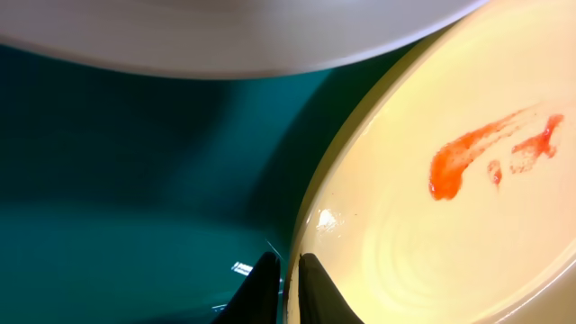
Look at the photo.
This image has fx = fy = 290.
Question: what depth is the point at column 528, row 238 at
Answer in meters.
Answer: It's about 0.156 meters away.

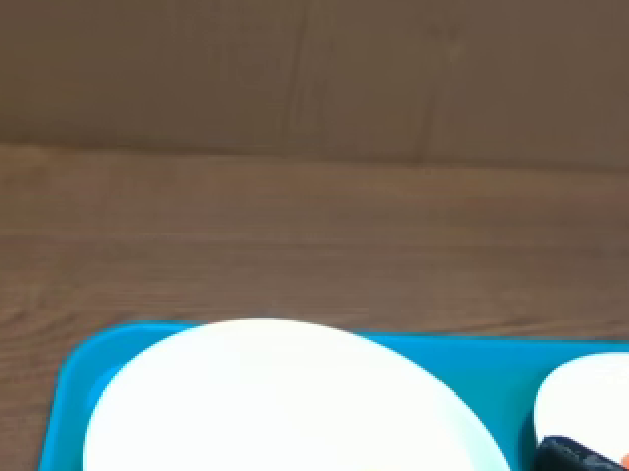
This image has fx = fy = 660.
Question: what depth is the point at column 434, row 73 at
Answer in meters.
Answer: It's about 0.629 meters away.

